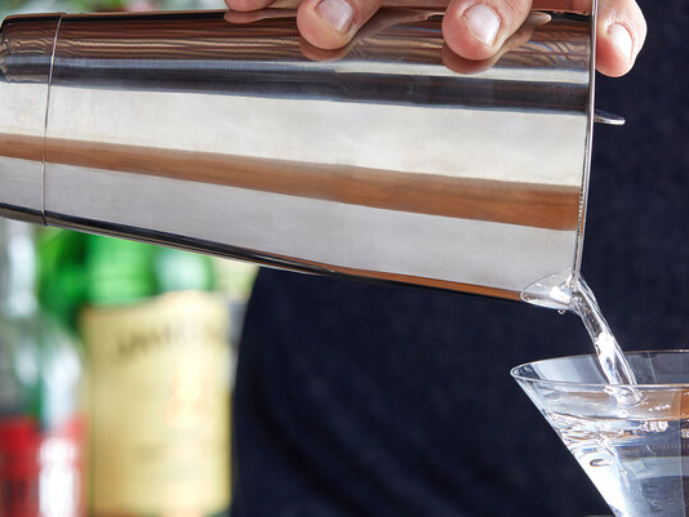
Out of the yellow bottle label seen at (159, 405) and the stainless steel cocktail shaker seen at (302, 143), closest to the camera is the stainless steel cocktail shaker.
The span of the yellow bottle label seen at (159, 405) along its longest direction is 108mm.
The estimated width of the yellow bottle label seen at (159, 405) is 68mm.
